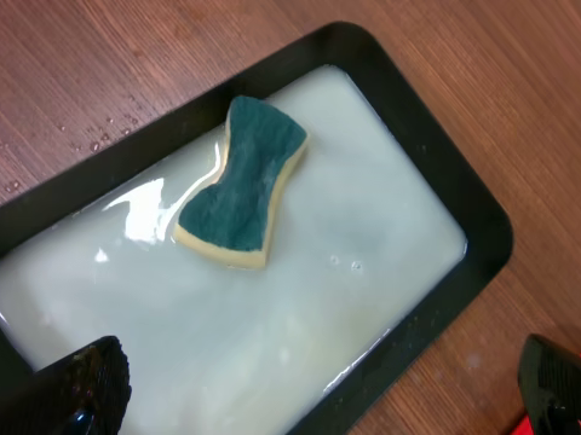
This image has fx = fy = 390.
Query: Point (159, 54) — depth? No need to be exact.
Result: roughly 26 centimetres
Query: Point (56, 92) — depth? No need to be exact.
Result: roughly 24 centimetres
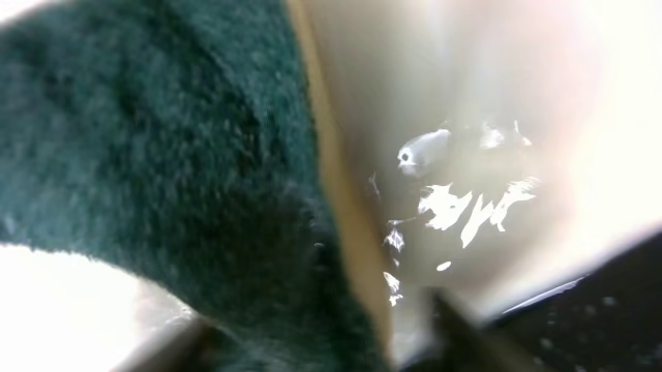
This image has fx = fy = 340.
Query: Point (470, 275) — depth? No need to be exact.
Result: roughly 10 centimetres
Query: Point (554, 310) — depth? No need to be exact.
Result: roughly 11 centimetres
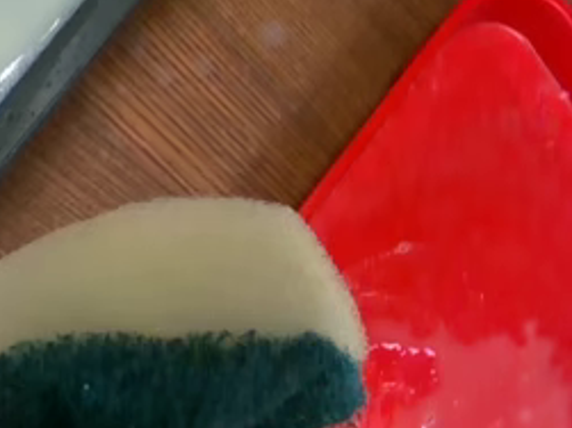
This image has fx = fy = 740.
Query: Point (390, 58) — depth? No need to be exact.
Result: roughly 30 centimetres
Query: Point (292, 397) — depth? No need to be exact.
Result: roughly 8 centimetres
